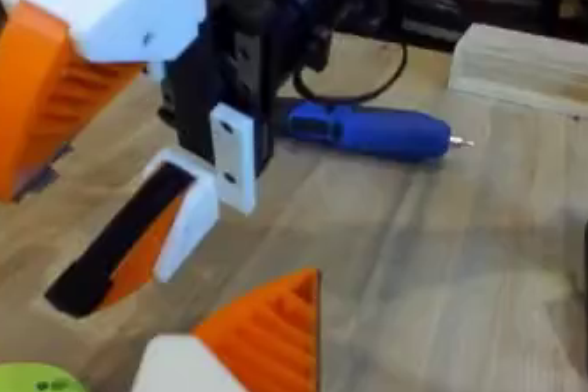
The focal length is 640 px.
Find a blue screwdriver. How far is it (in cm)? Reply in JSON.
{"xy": [368, 126], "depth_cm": 59.8}
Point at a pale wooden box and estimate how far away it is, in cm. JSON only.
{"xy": [539, 66], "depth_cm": 75.7}
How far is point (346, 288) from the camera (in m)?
0.457
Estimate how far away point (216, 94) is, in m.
0.282
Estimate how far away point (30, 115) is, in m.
0.197
